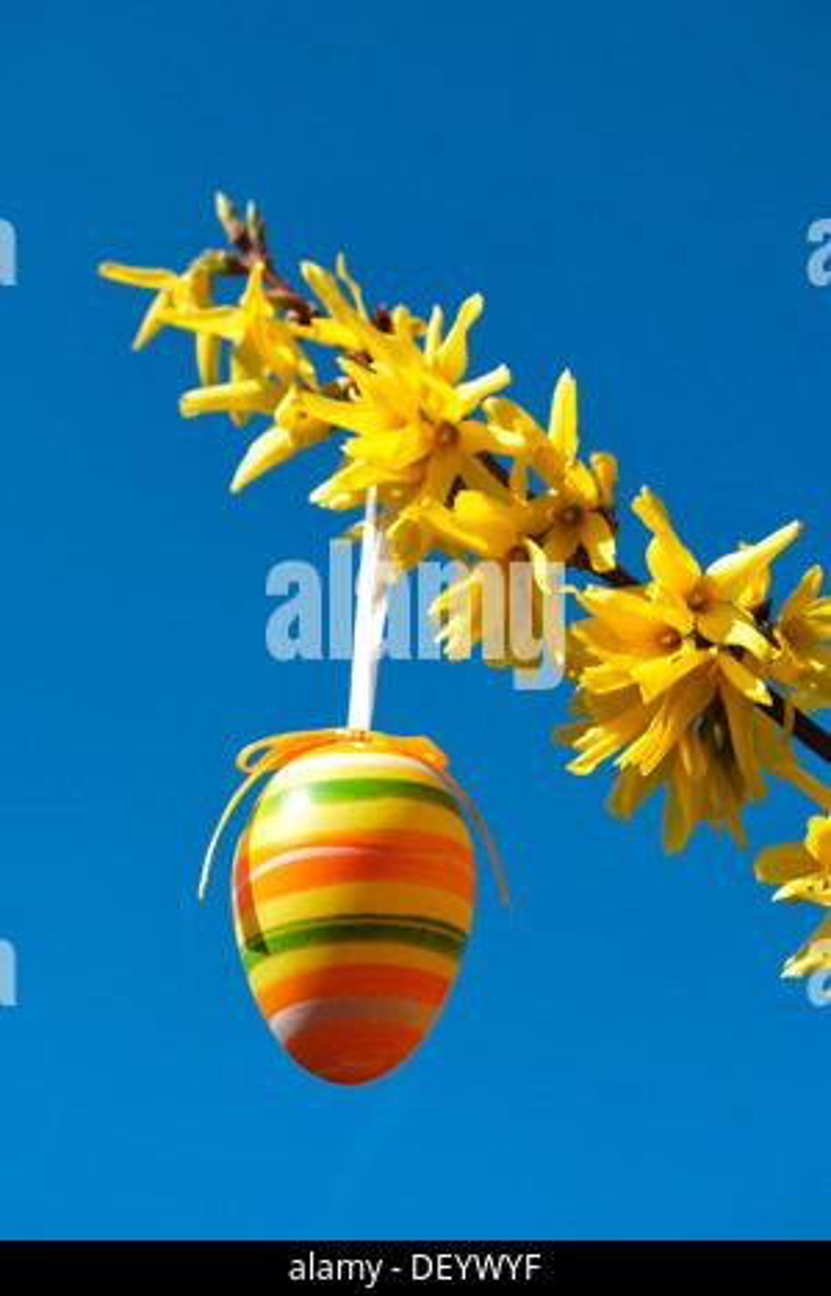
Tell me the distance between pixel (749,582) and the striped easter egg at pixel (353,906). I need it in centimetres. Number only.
10.3
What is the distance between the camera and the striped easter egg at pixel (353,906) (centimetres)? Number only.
37.2
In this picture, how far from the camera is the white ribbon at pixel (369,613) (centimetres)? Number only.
36.4
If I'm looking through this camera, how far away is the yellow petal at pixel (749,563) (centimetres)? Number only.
31.4
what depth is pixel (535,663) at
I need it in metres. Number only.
0.325
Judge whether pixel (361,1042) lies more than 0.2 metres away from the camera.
yep
